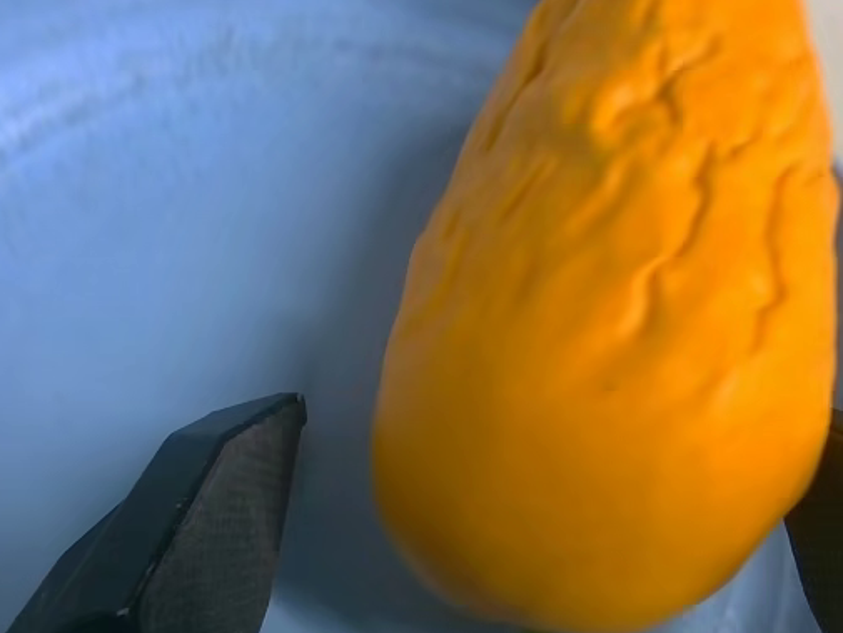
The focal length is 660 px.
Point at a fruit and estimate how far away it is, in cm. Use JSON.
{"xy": [620, 298], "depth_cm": 6.4}
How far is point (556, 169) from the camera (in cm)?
7.1
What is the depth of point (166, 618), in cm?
6.2
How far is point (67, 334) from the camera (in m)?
0.108
